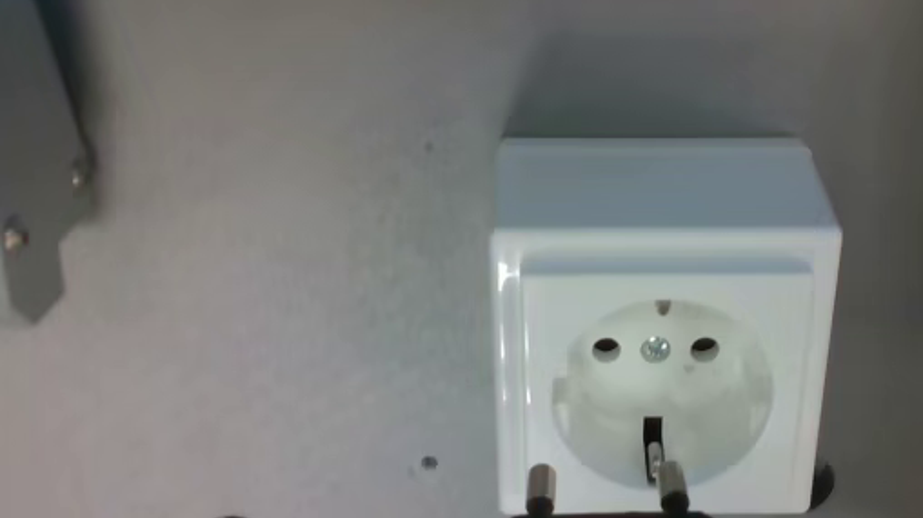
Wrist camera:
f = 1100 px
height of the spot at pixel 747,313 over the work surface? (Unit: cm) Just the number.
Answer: 4.9
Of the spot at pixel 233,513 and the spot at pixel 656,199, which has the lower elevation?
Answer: spot at pixel 233,513
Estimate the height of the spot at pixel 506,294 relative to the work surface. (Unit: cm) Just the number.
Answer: 4.7
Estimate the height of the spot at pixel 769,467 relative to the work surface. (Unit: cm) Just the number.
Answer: 4.8
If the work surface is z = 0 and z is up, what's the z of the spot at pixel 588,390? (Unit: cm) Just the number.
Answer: 3.8
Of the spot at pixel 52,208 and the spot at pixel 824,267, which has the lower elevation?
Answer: spot at pixel 52,208
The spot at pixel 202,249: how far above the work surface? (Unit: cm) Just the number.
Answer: 0.0
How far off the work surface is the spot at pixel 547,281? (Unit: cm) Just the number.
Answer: 4.9
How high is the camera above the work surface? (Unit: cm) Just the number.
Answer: 21.9
